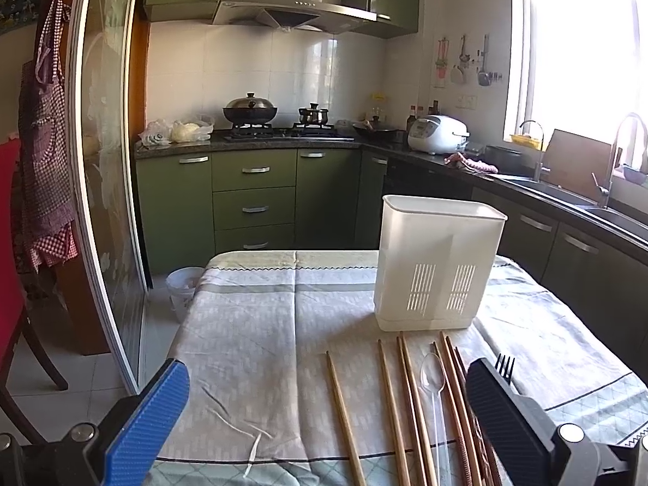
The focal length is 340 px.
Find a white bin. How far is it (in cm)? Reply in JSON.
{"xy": [439, 245], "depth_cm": 35.4}
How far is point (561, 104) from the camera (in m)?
1.266
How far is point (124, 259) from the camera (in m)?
1.201
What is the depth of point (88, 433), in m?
0.062
